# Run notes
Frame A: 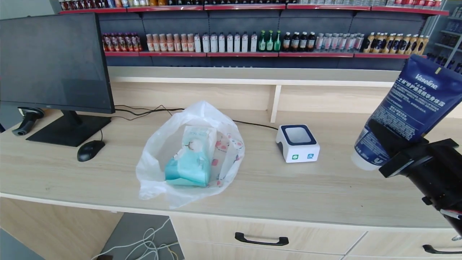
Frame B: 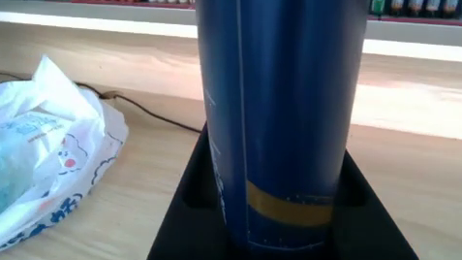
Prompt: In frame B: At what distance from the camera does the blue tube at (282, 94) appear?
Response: 5 centimetres

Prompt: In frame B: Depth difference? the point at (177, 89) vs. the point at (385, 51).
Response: 25 centimetres

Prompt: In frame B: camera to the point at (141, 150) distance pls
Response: 49 centimetres

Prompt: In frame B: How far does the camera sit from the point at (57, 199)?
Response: 33 centimetres

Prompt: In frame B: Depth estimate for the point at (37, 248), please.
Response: 34 centimetres

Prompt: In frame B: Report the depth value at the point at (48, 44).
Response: 72 centimetres

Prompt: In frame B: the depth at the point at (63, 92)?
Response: 42 centimetres

